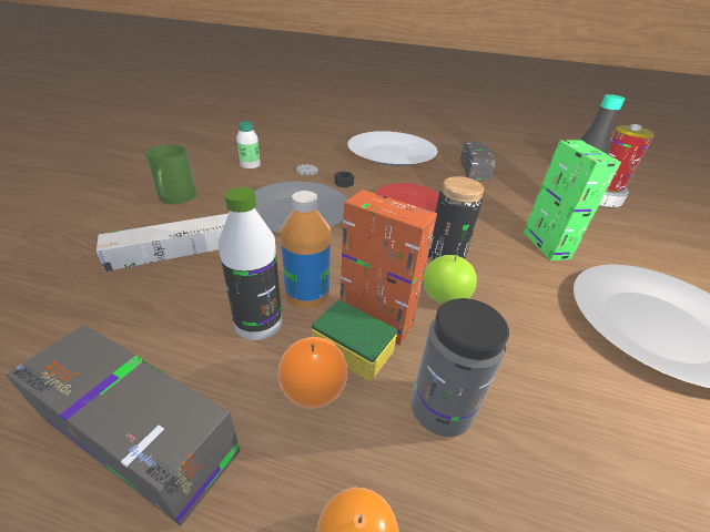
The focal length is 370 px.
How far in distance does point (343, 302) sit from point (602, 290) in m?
0.41

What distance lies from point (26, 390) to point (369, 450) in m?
0.31

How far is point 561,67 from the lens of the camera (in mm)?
2268

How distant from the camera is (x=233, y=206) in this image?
0.37 m

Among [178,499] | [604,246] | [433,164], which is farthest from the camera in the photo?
[433,164]

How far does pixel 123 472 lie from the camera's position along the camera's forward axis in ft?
0.99

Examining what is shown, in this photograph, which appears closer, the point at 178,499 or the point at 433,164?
the point at 178,499

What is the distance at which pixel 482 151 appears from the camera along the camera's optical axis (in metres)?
0.90

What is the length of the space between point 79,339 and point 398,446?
0.33 metres

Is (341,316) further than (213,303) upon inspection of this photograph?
No

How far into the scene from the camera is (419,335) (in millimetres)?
490

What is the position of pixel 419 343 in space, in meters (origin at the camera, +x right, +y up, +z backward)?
(0.083, -0.099, -0.479)

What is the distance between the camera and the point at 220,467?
334 mm

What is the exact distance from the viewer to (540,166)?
97.7 cm

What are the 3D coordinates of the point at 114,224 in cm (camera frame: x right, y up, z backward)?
(-42.0, 7.3, -65.3)

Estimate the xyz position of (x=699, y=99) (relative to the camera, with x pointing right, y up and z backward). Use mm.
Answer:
(1619, 785, -1758)

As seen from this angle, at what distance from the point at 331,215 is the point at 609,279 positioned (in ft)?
1.55

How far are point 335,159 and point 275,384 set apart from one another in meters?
0.66

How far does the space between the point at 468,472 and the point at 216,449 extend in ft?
0.76

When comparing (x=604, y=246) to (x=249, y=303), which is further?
(x=604, y=246)

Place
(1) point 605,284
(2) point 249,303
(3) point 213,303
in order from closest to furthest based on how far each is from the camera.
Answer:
1. (2) point 249,303
2. (3) point 213,303
3. (1) point 605,284

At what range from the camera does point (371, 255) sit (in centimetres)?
42.0

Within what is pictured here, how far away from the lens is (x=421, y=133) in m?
1.13
